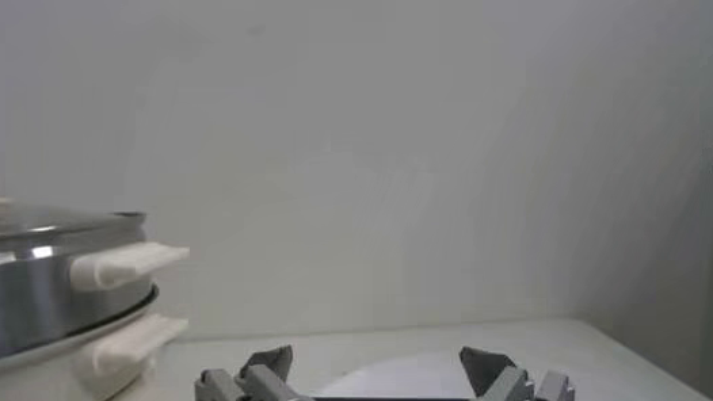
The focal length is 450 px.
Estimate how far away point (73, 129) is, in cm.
66.6
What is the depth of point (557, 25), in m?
0.64
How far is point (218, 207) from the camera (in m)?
0.68
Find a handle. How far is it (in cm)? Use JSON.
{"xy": [106, 268], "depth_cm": 29.3}
